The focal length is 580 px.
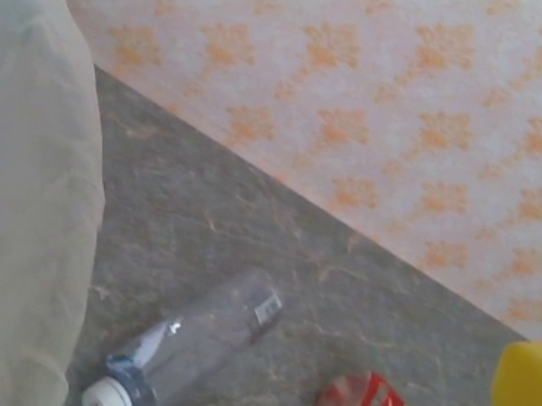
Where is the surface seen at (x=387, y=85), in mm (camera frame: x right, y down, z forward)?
(107, -110, 542)

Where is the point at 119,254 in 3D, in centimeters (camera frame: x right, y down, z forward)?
(-12.5, 4.3, 46.7)

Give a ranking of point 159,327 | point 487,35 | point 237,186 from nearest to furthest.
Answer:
point 159,327 → point 487,35 → point 237,186

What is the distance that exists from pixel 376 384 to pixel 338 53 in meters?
0.285

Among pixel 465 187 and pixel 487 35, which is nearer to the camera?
pixel 487 35

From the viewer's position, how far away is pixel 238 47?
0.530 m

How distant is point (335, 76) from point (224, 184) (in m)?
0.152

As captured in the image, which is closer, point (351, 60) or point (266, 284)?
point (266, 284)

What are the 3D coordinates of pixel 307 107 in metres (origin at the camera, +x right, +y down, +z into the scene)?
(0.035, -0.095, 0.572)

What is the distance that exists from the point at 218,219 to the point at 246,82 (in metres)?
0.137

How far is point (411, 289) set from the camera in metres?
0.693

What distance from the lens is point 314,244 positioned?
24.62 inches

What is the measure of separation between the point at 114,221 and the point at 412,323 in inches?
14.16

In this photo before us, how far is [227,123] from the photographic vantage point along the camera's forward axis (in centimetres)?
59.9

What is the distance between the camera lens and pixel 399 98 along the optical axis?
551 mm

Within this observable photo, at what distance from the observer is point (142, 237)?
0.490 metres

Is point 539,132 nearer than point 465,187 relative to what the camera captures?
Yes

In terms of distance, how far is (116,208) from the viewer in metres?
0.485

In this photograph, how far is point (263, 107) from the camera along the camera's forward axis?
0.578 m

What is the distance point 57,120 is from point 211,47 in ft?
1.318

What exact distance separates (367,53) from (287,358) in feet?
0.924

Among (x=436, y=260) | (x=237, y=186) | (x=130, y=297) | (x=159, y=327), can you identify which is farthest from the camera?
(x=436, y=260)

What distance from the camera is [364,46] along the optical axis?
1.686ft
